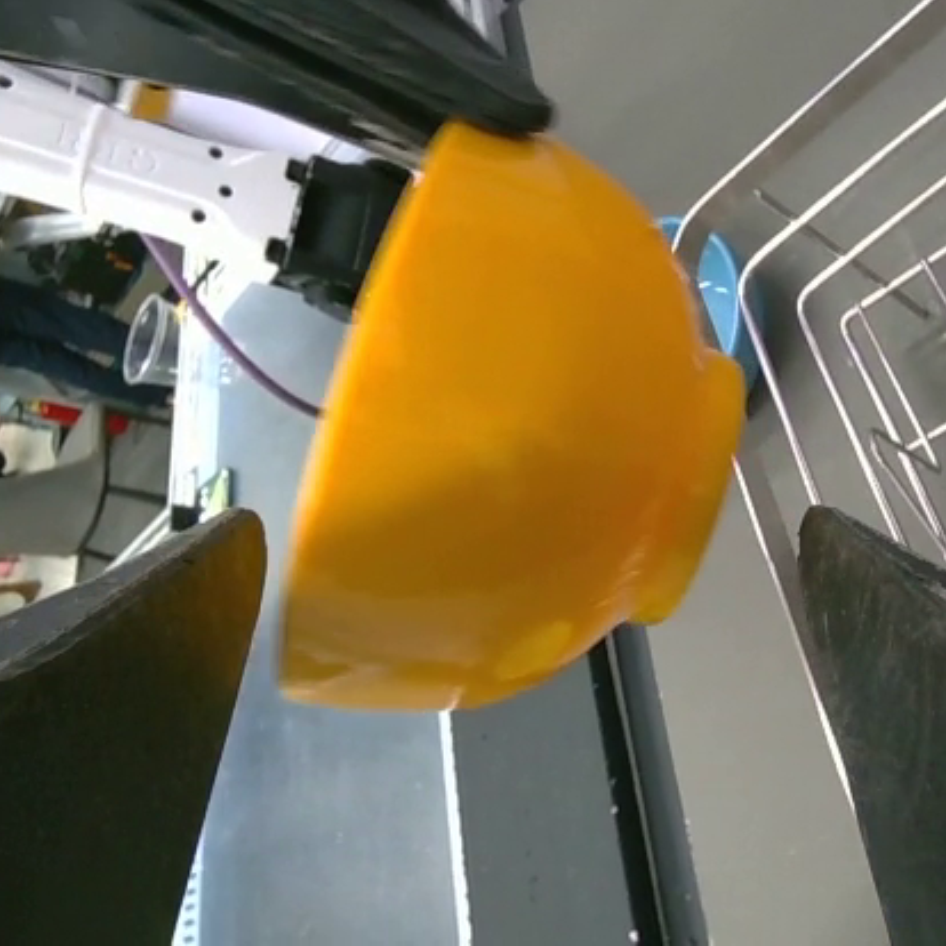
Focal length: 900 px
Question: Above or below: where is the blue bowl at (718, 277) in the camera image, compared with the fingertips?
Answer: Above

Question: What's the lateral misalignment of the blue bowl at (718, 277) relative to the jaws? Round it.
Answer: Right: 9 centimeters

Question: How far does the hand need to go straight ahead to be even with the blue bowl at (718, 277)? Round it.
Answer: 25 centimeters

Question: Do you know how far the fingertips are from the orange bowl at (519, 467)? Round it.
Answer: 3 centimeters

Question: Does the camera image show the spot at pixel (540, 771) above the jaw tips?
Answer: No

